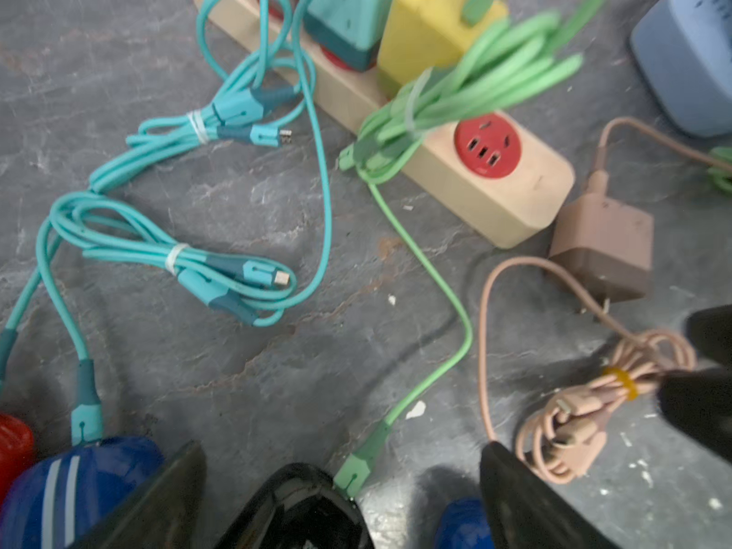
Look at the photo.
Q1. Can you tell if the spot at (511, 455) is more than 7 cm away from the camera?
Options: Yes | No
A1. Yes

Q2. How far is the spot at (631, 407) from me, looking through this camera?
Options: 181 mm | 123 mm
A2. 181 mm

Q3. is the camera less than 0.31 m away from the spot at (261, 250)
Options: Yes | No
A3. Yes

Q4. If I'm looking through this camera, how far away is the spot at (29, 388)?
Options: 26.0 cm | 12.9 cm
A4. 12.9 cm

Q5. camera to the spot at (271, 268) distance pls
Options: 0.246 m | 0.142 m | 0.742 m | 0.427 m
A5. 0.142 m

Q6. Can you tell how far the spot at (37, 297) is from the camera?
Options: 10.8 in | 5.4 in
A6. 5.4 in

